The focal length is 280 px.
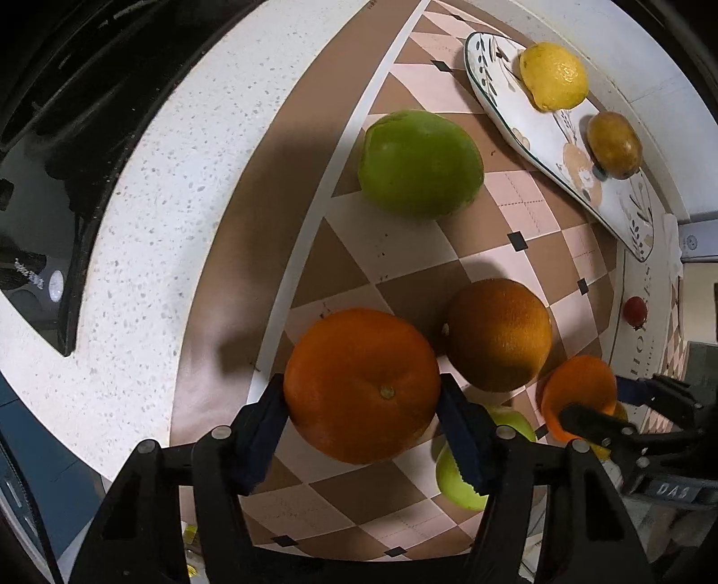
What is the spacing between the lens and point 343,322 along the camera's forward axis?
0.10 metres

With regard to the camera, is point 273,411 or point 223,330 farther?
point 223,330

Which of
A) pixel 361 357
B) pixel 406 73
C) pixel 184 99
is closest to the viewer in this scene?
pixel 361 357

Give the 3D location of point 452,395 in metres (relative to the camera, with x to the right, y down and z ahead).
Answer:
(0.033, 0.032, 0.092)

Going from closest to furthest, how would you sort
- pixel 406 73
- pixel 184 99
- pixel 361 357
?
pixel 361 357, pixel 184 99, pixel 406 73

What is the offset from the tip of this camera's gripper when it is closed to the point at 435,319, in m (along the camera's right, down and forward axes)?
(0.038, -0.028, 0.004)

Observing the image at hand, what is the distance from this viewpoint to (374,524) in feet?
0.43

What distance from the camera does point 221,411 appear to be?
11.5 centimetres

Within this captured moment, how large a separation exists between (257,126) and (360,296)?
0.346 ft

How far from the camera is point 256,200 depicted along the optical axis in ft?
0.38

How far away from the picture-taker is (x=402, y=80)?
0.426ft

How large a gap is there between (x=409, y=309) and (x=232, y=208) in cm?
9.8

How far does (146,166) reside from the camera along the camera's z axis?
0.10 metres

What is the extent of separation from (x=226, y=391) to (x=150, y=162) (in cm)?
13.2

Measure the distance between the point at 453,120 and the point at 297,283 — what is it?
5.36 inches

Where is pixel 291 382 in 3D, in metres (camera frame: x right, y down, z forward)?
(-0.023, 0.026, 0.086)

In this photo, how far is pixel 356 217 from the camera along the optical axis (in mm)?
126

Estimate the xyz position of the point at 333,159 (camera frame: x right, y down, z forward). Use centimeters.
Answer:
(-1.4, -7.3, 12.3)

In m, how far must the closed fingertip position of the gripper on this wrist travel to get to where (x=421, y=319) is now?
0.04

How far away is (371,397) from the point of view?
8.0 centimetres

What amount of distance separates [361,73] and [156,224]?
0.479 ft

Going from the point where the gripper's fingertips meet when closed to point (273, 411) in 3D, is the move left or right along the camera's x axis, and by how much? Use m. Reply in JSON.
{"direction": "left", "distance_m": 0.029}

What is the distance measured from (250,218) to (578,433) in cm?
20.8

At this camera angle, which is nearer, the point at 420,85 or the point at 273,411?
the point at 273,411

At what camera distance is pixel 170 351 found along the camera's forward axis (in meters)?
0.11

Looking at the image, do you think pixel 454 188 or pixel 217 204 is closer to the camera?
pixel 454 188

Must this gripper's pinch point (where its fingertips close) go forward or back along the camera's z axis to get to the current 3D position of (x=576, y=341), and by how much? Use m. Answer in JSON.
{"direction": "forward", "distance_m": 0.027}
